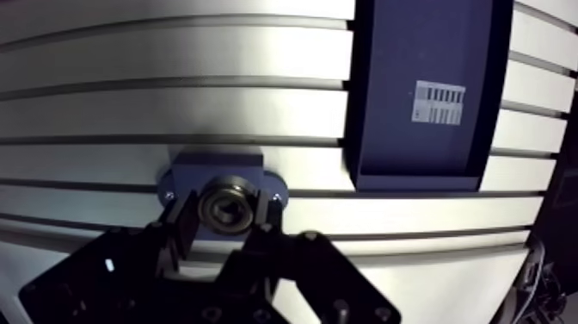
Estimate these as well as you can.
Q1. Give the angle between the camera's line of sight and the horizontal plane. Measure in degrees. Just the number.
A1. 66

